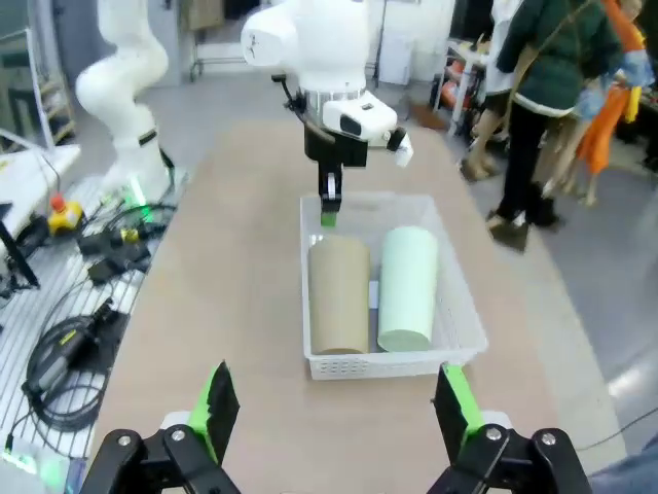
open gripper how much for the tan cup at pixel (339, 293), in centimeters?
7.3cm or so.
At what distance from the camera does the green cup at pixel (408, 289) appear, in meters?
Its depth is about 0.447m.
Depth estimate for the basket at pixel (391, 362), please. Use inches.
Somewhere near 15.6in.
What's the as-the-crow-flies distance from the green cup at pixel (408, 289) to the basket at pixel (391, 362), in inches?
approx 3.8in
